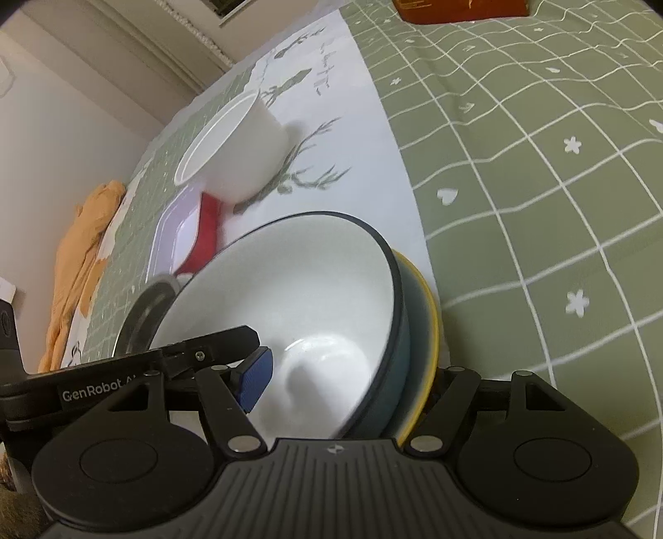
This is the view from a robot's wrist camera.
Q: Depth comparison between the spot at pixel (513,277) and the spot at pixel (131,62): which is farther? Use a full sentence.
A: Of the spot at pixel (513,277) and the spot at pixel (131,62), the one with the larger depth is the spot at pixel (131,62).
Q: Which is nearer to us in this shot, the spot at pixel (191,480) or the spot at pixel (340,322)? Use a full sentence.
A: Comparing the spot at pixel (191,480) and the spot at pixel (340,322), the smaller distance from the camera belongs to the spot at pixel (191,480).
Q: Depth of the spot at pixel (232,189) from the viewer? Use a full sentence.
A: From the lens, the spot at pixel (232,189) is about 315 millimeters away.
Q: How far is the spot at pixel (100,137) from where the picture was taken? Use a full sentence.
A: The distance from the camera to the spot at pixel (100,137) is 1191 millimeters.
